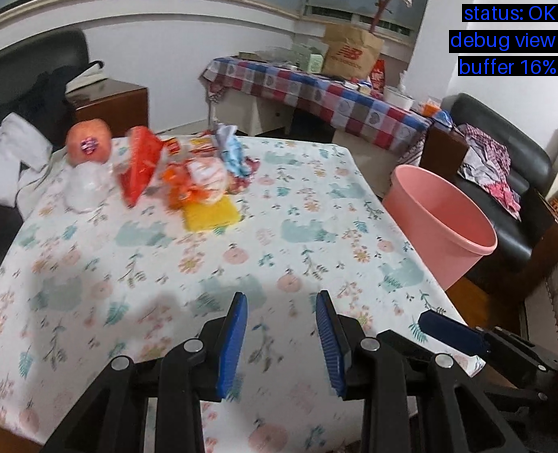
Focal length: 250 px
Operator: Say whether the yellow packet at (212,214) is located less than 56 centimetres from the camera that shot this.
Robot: yes
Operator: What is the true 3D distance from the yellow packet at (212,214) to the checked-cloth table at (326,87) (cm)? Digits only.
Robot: 103.1
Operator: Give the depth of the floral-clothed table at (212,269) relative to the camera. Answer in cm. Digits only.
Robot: 21.7
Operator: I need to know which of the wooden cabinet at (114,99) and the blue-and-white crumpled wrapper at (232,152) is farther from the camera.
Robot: wooden cabinet
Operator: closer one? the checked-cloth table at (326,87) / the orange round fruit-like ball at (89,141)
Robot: orange round fruit-like ball
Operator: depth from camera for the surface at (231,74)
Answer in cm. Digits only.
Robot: 125.9
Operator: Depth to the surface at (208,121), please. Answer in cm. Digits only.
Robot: 158.3
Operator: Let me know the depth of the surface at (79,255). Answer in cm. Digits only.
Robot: 18.9
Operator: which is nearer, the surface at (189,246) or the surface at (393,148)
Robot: surface at (189,246)
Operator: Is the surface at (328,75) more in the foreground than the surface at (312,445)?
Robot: no
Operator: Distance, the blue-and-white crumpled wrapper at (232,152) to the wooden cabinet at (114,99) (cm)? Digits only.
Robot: 36.1
